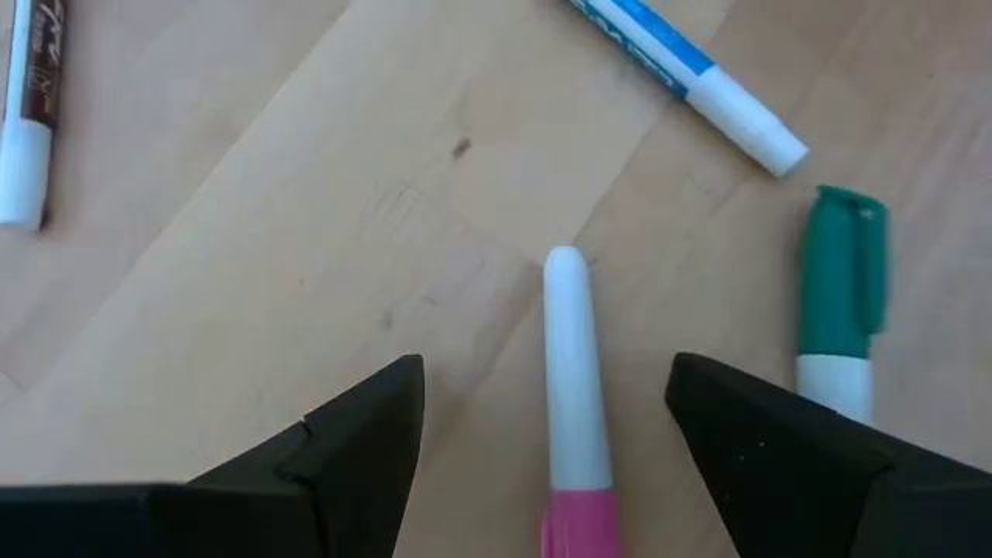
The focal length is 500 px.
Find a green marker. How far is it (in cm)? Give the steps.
Pixel: (840, 303)
Edges: (800, 302), (886, 306)
Apparent span = sqrt((886 - 800)^2 + (306 - 302)^2) = 86 px
Actual span ≈ 1.4 cm
Depth = focal length * actual span / apparent span = 500 * 1.4 / 86 = 8.1 cm
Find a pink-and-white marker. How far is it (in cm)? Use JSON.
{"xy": [572, 386], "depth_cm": 8.7}
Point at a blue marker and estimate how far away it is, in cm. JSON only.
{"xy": [681, 70], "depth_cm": 9.3}
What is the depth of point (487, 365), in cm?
9.3
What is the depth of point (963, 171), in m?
0.088
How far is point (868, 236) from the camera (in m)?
0.085
